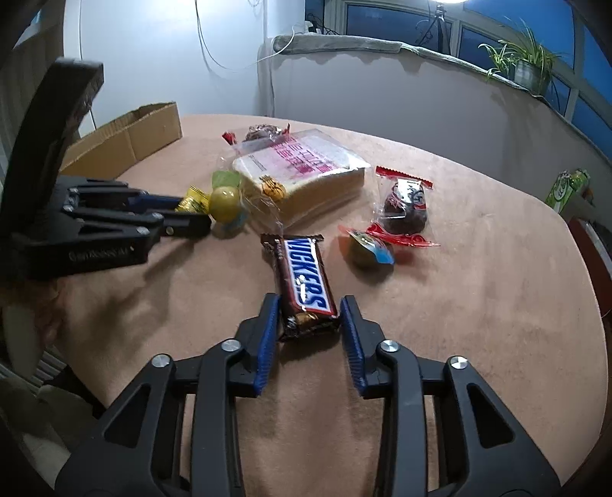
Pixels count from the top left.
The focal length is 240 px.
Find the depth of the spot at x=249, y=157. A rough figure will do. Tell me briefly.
I'd say 18 cm.

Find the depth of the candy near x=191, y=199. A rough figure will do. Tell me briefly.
I'd say 16 cm.

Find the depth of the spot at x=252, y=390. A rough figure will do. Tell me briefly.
I'd say 6 cm.

